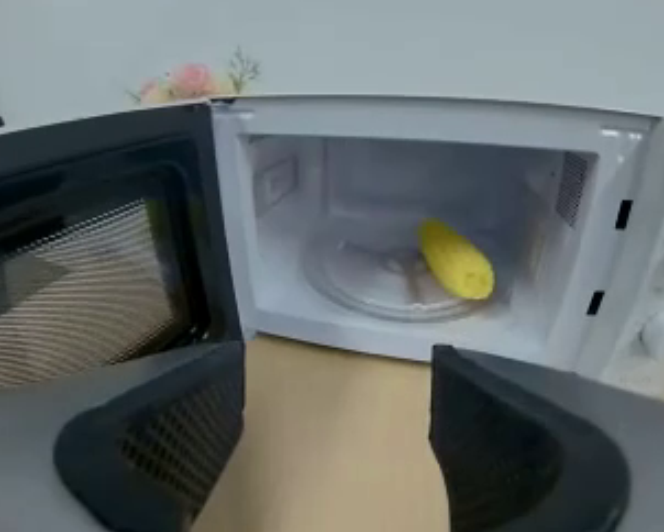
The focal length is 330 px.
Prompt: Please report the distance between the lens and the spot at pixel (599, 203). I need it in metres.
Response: 0.202 m

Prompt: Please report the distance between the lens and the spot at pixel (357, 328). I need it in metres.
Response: 0.317 m

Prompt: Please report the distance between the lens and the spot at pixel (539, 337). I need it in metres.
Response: 0.282 m

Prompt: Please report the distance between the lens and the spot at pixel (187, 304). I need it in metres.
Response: 0.272 m

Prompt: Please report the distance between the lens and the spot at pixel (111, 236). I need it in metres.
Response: 0.195 m

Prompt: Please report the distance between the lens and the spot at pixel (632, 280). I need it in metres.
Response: 0.204 m

